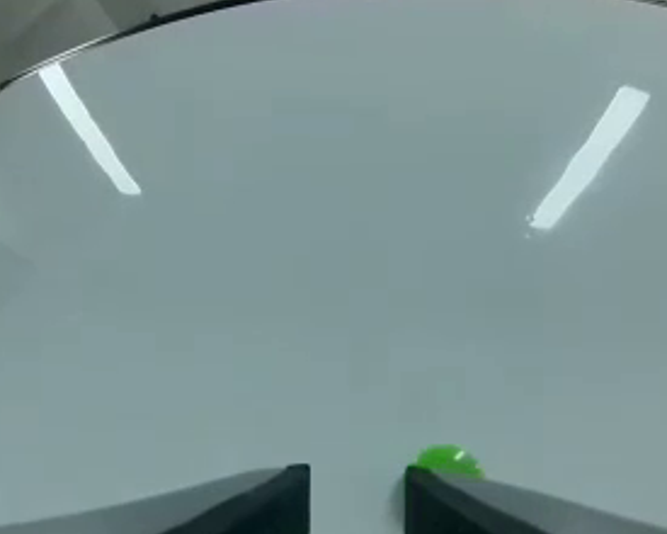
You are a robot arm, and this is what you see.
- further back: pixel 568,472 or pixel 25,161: Pixel 25,161
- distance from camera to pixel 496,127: 23.9 cm
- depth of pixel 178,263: 23.8 cm
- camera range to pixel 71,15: 208.0 cm
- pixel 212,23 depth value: 37.4 cm
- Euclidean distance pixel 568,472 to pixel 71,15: 340.4 cm
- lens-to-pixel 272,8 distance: 36.3 cm
